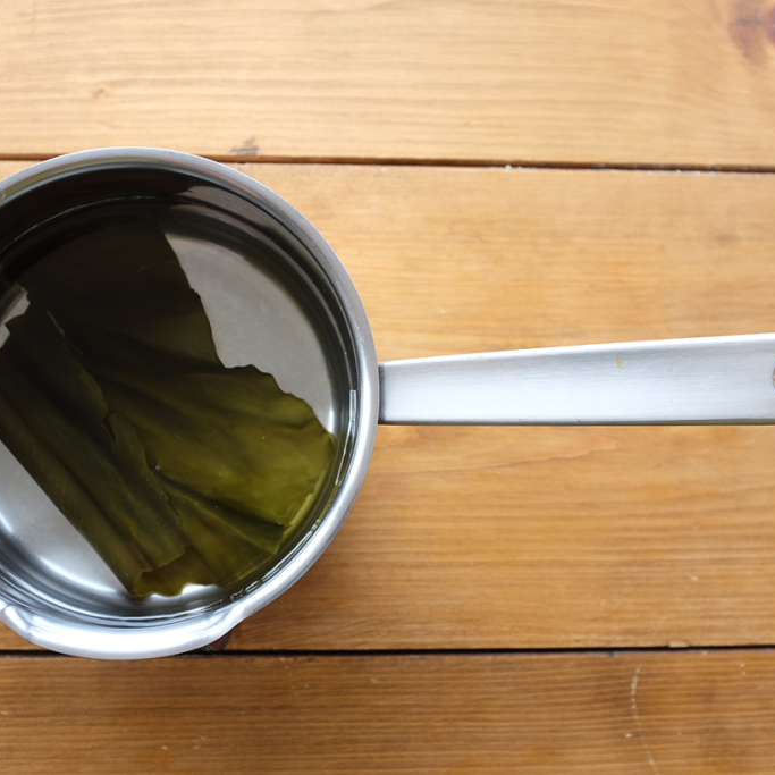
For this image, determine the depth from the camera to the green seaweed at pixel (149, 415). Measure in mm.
345 millimeters
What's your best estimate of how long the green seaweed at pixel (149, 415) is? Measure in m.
0.141 meters
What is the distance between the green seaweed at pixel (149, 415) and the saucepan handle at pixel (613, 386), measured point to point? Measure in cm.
17.0 centimeters
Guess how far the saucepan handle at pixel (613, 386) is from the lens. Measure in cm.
27.8 centimeters
